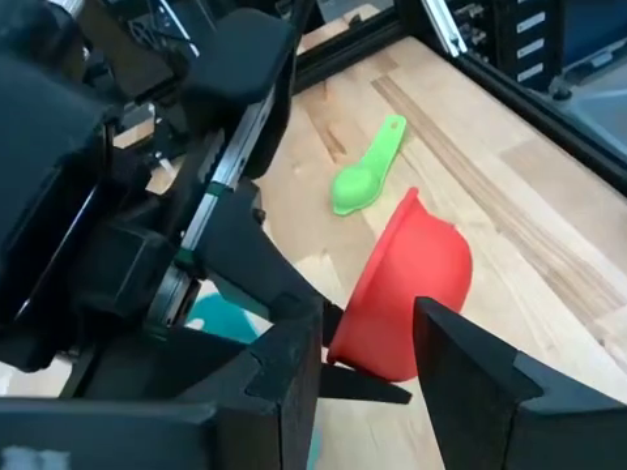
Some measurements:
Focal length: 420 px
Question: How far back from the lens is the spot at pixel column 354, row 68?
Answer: 24.4 in

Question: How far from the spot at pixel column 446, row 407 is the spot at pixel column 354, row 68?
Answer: 23.8 in

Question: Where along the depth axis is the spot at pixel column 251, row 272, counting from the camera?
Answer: 4.9 in

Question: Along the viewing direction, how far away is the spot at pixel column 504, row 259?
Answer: 13.1 in

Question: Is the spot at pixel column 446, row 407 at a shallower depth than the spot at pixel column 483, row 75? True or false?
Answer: true

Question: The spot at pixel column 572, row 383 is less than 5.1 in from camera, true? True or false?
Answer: true

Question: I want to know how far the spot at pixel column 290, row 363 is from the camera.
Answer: 2.7 in

